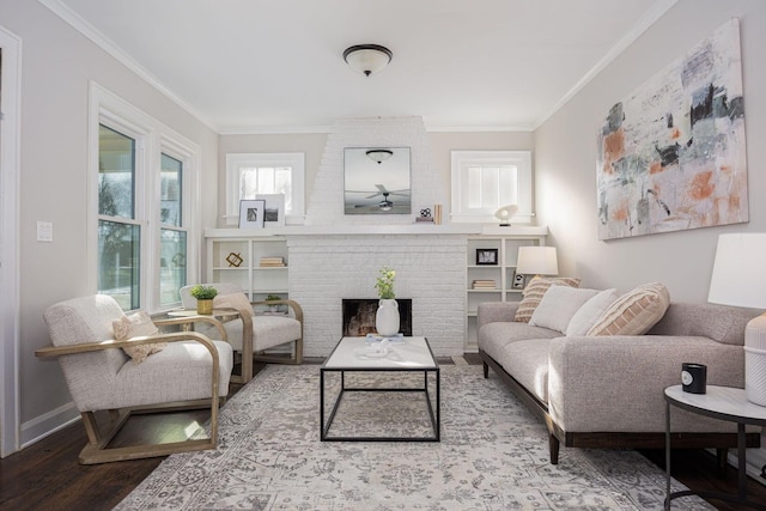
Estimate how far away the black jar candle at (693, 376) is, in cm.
180.3
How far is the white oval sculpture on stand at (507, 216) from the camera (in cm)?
533.2
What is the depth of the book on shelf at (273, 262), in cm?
534.0
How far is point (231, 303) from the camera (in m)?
4.29
